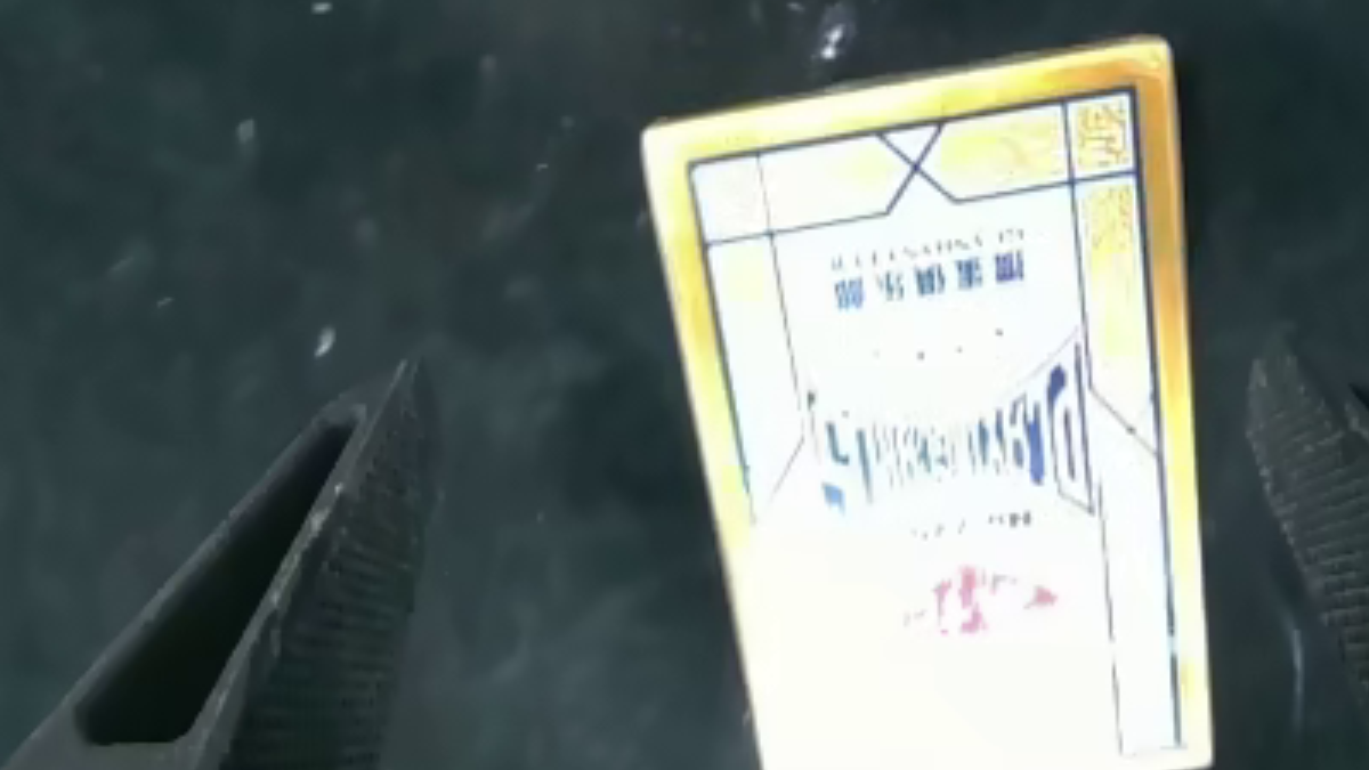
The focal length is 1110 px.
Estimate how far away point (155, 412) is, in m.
0.153
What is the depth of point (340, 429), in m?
0.107
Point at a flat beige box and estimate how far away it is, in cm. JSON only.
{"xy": [956, 426], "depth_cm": 13.8}
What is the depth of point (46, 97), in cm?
14.3
